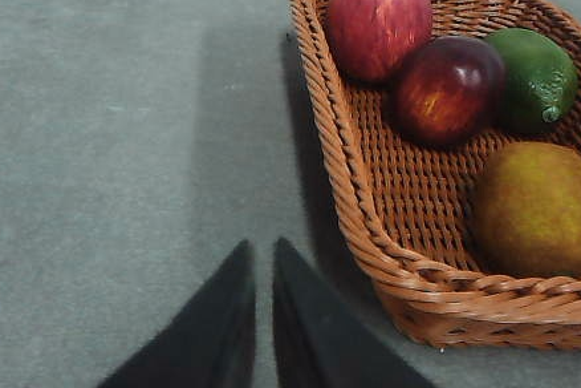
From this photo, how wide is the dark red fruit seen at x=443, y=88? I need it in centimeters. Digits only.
6
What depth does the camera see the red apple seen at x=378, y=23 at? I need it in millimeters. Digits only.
368
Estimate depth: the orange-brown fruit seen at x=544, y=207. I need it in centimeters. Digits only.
25
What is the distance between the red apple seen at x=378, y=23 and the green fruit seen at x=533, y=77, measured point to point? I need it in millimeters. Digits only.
95
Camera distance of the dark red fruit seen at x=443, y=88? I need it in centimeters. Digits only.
33
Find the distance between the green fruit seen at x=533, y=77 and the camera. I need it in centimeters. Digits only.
35
